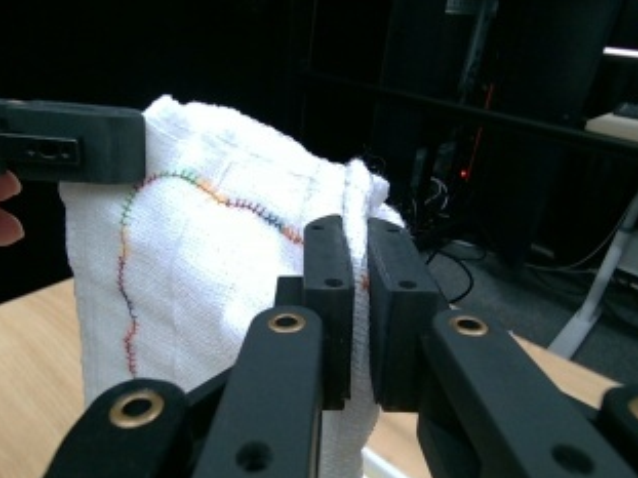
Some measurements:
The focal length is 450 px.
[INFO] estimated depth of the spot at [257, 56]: 1.392 m.
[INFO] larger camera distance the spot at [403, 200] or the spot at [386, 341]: The spot at [403, 200].
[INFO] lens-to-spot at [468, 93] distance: 1.931 m.
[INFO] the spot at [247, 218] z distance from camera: 0.126 m.
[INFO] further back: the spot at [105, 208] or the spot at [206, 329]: The spot at [105, 208].
